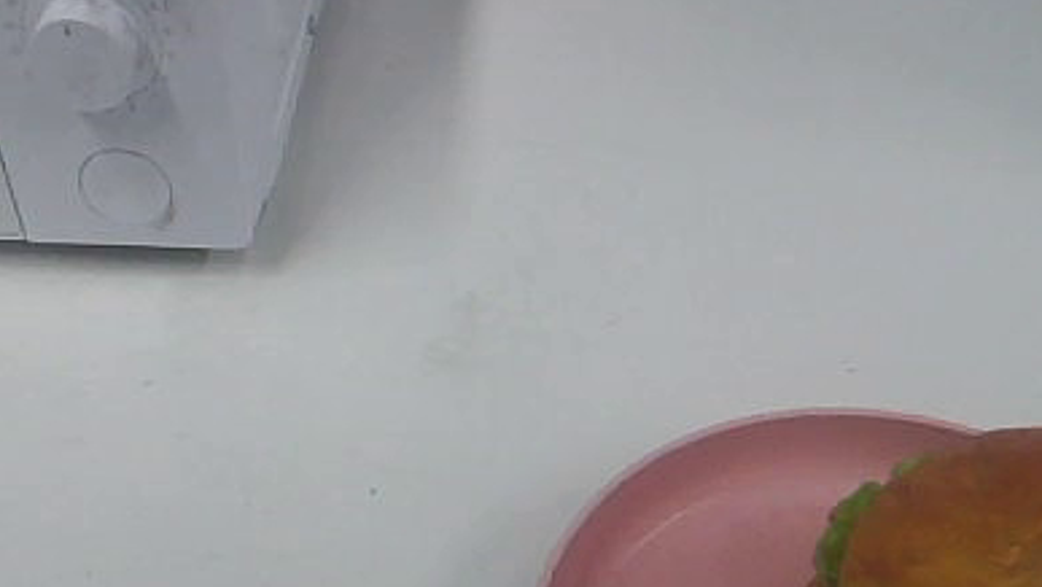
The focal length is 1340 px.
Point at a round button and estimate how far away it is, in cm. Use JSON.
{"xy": [125, 187], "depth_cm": 50.4}
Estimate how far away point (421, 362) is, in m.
0.491
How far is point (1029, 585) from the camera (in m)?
0.311
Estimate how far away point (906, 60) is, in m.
0.610
